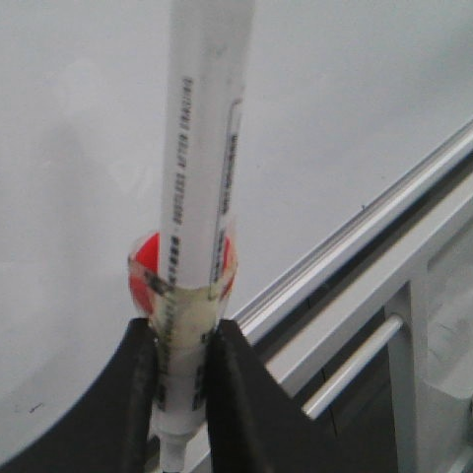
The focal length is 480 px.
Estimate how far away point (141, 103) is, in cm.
15.6
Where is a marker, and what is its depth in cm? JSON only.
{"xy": [209, 29], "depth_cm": 8.5}
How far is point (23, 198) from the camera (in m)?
0.142
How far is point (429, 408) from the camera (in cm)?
41.6
